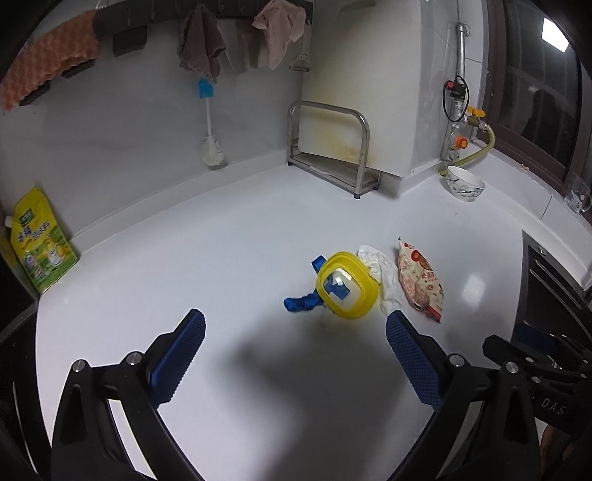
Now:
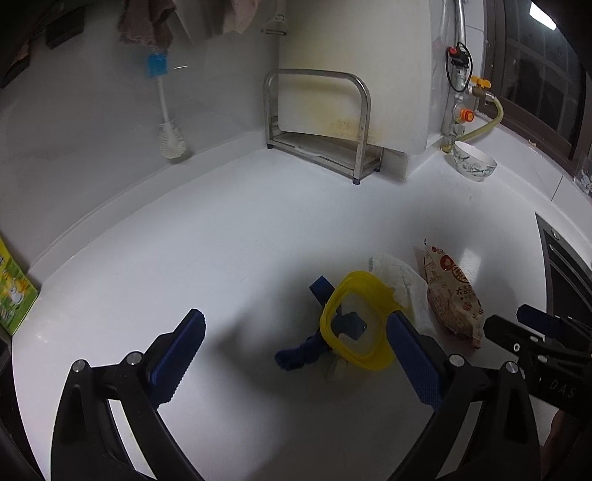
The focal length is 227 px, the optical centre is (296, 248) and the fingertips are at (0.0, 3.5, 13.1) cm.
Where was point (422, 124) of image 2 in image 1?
[409, 152]
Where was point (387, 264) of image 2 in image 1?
[368, 252]
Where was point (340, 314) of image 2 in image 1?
[331, 282]
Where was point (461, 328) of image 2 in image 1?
[424, 302]
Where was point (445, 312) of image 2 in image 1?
[413, 292]
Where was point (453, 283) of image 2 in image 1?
[420, 271]
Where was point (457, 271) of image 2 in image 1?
[423, 261]
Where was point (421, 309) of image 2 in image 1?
[391, 285]
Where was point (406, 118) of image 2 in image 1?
[396, 147]
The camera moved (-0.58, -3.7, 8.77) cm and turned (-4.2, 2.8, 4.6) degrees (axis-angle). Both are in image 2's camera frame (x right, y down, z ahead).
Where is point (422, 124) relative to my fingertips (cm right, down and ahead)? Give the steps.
In image 1: (409, 152)
Lens distortion: too large to triangulate
Estimated depth ≈ 22.4 cm
Right of the camera ≈ 16.0 cm
Down from the camera ≈ -15.7 cm
From the fingertips = (right, down, depth) − fingertips = (16.0, -15.7, 22.4) − (0.0, 3.5, 13.1) = (16.0, -19.2, 9.3) cm
Is that point where the fingertips would close? no
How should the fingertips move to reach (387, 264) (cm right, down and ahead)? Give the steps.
In image 1: (368, 252)
Lens distortion: small
With the camera's turn undone = (368, 252) rotated by (4.2, -2.8, -4.6) degrees = (356, 230)
Parallax in y = 230 − 264 = -34 px
Pixels from centre = 230 − 248 = -18 px
Depth = (focal length × move down − pixels from centre × move ahead) / parallax = (227 × (-3.7) − (-18) × 8.77) / (-34) = (-839.9 − (-157.86)) / (-34) = -682.04 / (-34) = 20.1 cm
Right of the camera ≈ 8.6 cm
Down from the camera ≈ 1.5 cm
From the fingertips = (right, down, depth) − fingertips = (8.6, 1.5, 20.1) − (0.0, 3.5, 13.1) = (8.6, -2.0, 7.0) cm
Is that point where the fingertips would close? no
